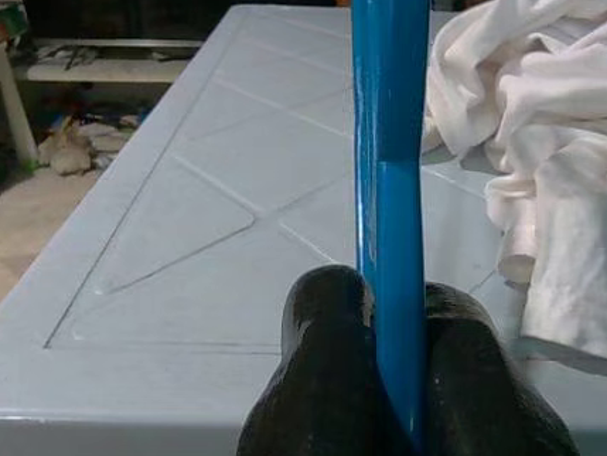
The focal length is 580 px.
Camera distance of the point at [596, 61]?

About 29.5 cm from the camera.

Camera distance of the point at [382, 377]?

About 6.6 cm from the camera.

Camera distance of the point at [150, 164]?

About 35.1 cm from the camera.

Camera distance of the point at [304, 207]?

About 30.7 cm from the camera.

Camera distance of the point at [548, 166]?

About 25.9 cm from the camera.

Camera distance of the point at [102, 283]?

About 24.2 cm from the camera.

